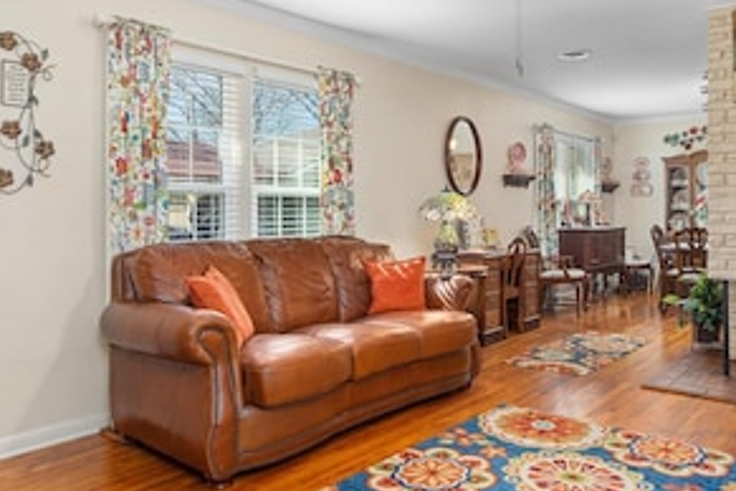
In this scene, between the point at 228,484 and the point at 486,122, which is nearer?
the point at 228,484

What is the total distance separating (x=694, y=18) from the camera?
171 inches

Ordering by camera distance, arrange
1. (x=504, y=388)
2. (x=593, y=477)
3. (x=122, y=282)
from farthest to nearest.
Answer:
1. (x=504, y=388)
2. (x=122, y=282)
3. (x=593, y=477)

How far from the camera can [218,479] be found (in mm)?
2668

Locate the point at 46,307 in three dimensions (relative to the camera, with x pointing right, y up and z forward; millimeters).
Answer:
(-1584, -292, 3200)

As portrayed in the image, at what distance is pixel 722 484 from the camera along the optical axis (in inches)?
101

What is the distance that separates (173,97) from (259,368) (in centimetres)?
187

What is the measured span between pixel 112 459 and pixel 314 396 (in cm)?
99

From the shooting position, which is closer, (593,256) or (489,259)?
(489,259)

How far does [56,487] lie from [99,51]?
6.94 ft

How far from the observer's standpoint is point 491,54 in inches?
211

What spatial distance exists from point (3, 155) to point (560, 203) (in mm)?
6455

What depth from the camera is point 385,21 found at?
439 centimetres

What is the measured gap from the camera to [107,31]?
10.9 ft

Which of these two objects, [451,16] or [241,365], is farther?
[451,16]

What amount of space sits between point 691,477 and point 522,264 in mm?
3124

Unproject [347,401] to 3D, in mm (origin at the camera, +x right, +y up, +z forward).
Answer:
(-93, -750, 3167)

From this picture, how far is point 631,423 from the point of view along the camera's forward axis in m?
3.29

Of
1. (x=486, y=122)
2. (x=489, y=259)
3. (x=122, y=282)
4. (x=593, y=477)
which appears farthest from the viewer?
(x=486, y=122)

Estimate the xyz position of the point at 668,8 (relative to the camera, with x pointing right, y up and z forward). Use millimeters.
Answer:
(2049, 1617, 4131)

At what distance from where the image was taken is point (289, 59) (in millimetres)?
4300

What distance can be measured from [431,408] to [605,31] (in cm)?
312

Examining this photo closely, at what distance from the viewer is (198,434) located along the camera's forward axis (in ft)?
8.84
